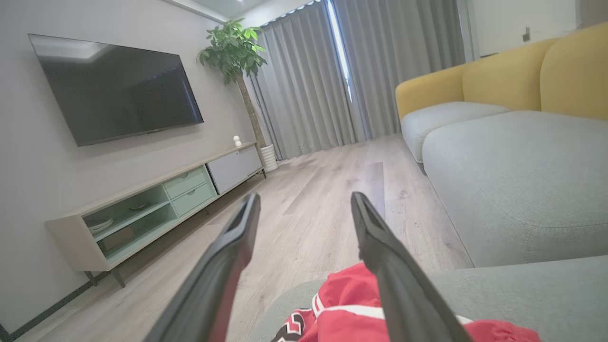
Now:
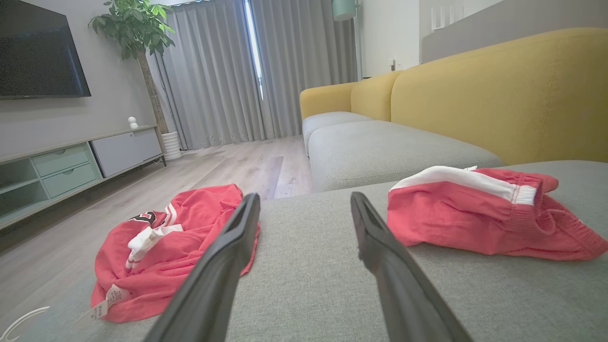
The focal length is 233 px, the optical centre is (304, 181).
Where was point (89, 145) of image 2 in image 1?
[205, 167]
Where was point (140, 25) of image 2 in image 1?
[236, 51]
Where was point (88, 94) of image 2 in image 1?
[201, 120]
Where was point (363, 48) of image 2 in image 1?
[472, 21]
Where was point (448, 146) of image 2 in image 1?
out of view
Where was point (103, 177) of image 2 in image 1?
[218, 194]
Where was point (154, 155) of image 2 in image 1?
[256, 169]
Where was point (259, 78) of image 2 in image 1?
[347, 79]
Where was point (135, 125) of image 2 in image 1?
[239, 143]
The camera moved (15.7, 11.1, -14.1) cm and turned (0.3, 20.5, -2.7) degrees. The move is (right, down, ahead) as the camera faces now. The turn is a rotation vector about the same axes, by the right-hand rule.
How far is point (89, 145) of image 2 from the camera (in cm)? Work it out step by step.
Same point in image 1: (205, 167)
Lens distortion: too large to triangulate
Depth by eye ≈ 179.0 cm
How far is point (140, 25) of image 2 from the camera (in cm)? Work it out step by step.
Same point in image 1: (236, 51)
Lens distortion: too large to triangulate
Depth by eye ≈ 247.3 cm
